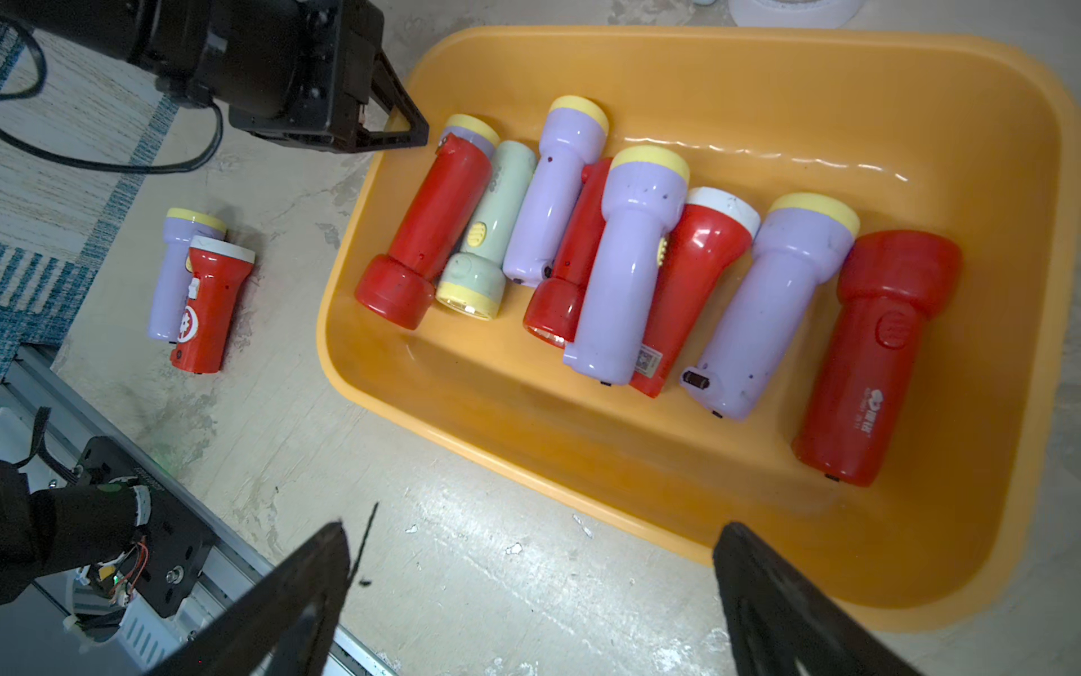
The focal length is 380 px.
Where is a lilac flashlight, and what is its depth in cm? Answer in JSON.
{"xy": [175, 270], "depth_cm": 36.4}
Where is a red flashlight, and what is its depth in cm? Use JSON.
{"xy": [214, 310], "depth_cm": 34.9}
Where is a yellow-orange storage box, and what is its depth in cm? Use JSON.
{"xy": [818, 87], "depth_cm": 21.2}
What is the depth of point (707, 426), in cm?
23.6
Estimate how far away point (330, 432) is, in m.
0.32
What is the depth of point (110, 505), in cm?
32.7
